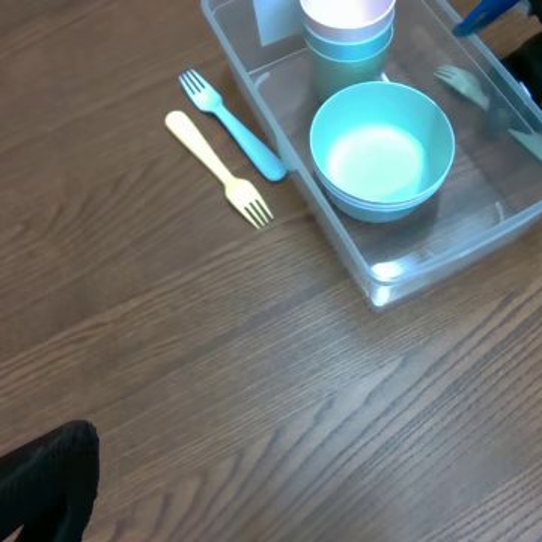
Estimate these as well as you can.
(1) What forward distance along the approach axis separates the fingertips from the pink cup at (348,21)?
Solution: 13.9 inches
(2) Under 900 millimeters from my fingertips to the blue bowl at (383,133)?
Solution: Yep
